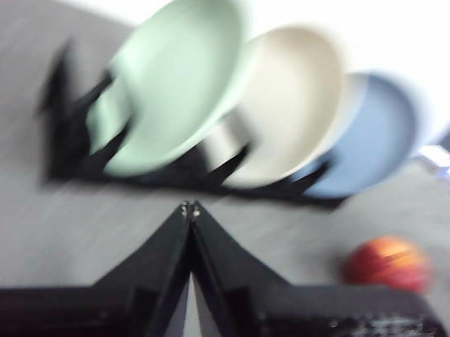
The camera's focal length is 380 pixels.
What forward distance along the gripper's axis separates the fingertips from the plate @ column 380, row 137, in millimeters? 346 mm.
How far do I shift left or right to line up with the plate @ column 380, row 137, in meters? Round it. Right: 0.25 m.
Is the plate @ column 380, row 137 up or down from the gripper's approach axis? Down.
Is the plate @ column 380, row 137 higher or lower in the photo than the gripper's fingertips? Higher.
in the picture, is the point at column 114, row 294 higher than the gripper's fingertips No.
